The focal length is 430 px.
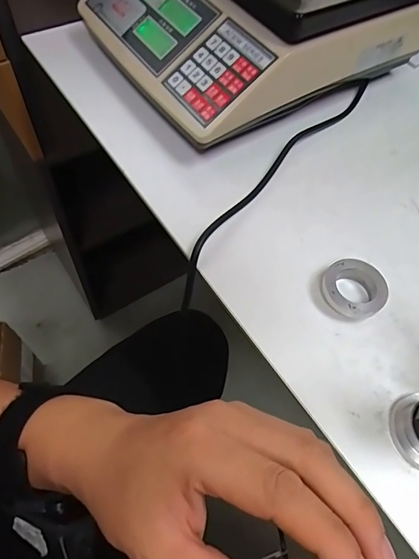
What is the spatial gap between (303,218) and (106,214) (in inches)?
21.04

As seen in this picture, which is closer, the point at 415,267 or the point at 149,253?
the point at 415,267

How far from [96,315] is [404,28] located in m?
0.912

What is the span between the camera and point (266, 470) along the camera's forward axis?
18.6 centimetres

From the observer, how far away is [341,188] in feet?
1.333

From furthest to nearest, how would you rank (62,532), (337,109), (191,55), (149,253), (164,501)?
(149,253)
(337,109)
(191,55)
(62,532)
(164,501)

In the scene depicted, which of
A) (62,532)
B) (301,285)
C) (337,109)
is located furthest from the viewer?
(337,109)

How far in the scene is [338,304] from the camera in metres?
0.330

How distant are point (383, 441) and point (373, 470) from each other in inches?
0.79

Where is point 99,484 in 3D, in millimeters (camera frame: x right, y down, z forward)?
(-54, 100, 218)

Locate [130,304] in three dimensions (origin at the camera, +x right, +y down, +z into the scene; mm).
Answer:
(-207, 64, 1130)

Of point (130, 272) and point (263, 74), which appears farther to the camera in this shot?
point (130, 272)

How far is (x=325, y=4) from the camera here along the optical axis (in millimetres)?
347

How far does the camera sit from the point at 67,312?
1.118m

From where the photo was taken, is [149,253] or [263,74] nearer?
[263,74]

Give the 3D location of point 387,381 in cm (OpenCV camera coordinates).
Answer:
(13.0, 7.4, 31.6)

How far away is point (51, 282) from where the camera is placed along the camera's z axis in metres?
1.171

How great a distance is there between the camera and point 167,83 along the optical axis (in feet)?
1.315

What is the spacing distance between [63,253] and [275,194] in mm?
954

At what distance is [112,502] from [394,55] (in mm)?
492

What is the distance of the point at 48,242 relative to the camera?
1235 millimetres

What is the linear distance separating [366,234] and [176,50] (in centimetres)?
25.8

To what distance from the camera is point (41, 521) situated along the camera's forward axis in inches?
10.80
